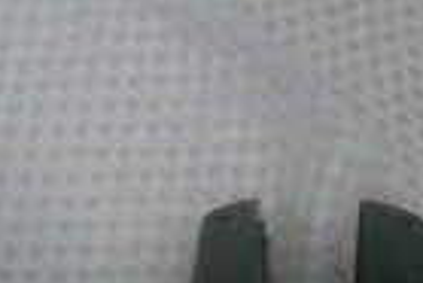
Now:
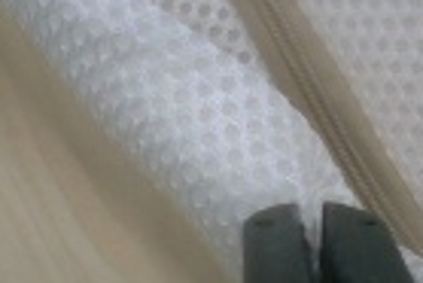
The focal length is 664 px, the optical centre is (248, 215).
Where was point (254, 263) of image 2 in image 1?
on the gripper
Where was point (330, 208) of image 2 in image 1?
moved
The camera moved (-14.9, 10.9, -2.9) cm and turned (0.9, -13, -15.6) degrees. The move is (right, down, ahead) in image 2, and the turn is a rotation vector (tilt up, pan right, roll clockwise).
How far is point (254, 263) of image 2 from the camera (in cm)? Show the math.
Match in image 1: it moves with the camera, so can't triangulate
Depth: about 8.6 cm
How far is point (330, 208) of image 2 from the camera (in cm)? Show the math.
Match in image 1: it moved, so can't triangulate
Depth: about 9.9 cm
